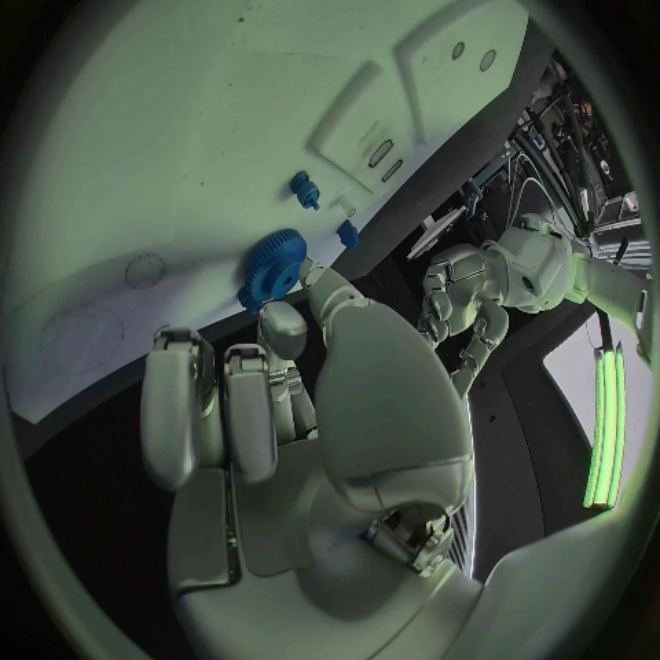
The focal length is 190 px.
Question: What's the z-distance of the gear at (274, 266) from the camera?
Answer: 0.144 m

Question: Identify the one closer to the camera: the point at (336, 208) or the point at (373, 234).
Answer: The point at (336, 208)

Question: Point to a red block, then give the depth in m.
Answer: There isn't a red block in this view.

